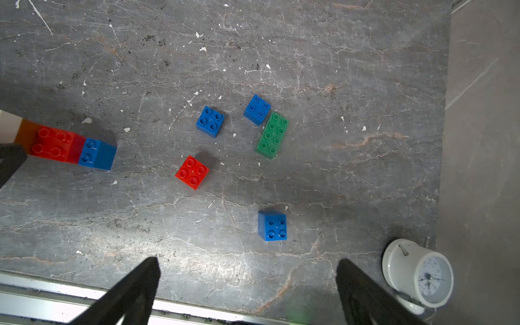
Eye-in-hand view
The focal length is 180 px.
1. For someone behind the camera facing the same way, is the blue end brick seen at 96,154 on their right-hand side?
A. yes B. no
B
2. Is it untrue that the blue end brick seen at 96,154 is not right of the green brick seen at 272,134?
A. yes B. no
B
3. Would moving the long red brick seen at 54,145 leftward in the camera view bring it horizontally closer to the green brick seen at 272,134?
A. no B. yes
A
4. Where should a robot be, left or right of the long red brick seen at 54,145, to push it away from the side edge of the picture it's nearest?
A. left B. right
A
